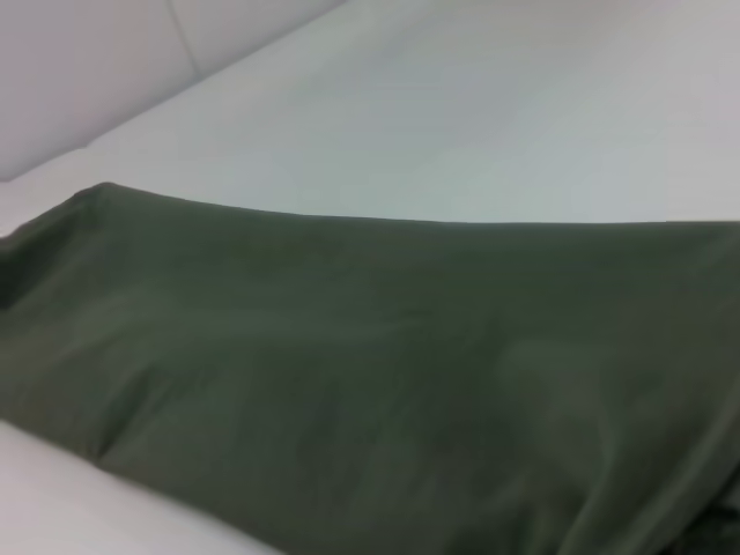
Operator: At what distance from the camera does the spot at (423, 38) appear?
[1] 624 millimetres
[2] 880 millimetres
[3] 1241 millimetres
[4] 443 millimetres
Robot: 2
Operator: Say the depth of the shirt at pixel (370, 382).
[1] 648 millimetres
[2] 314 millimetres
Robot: 2
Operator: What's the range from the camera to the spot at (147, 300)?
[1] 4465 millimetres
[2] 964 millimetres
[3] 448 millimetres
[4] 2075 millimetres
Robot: 3
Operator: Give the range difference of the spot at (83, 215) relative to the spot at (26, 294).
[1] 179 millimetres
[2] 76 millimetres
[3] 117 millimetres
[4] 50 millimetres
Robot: 2
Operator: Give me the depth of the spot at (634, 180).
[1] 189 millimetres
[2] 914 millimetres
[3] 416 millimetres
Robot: 3
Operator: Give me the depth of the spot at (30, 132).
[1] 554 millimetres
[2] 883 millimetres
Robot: 2
